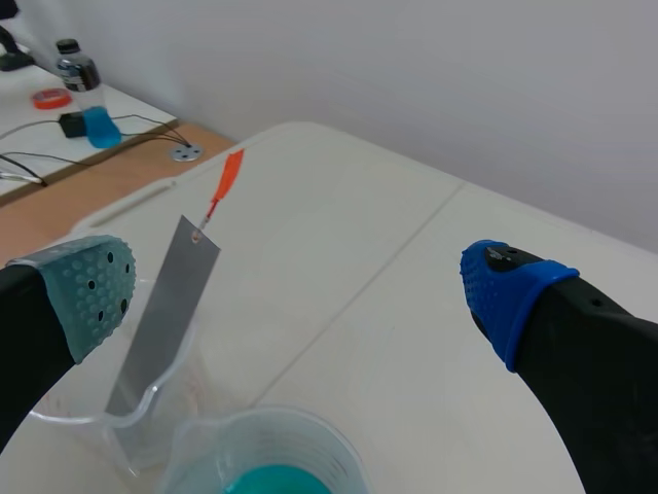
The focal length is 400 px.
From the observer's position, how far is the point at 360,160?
51.7 centimetres

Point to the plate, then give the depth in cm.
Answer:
(166, 320), 23.5 cm

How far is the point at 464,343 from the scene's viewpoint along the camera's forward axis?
32.3 centimetres

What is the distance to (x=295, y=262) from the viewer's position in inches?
15.27

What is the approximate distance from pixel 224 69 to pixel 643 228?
0.792 meters

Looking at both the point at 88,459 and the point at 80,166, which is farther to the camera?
the point at 80,166

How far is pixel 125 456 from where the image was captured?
250mm

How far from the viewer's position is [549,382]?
8.2 cm

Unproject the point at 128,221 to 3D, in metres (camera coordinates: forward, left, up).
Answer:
(0.410, 0.212, 0.024)

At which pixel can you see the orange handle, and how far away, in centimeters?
(227,184), 47.0 centimeters

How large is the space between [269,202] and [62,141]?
2.494 ft

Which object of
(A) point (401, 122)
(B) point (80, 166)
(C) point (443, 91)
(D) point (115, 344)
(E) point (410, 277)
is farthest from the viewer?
(B) point (80, 166)

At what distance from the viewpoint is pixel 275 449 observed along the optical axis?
0.705 ft

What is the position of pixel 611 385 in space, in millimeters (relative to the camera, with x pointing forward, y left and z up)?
(66, -46, -23)

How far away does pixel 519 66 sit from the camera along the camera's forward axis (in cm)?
51.0

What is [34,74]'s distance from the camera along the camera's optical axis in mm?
1200

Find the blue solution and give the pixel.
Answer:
(272, 482)

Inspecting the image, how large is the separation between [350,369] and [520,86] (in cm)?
43.7

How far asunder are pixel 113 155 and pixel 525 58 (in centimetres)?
85.2

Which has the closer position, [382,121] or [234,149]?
[234,149]
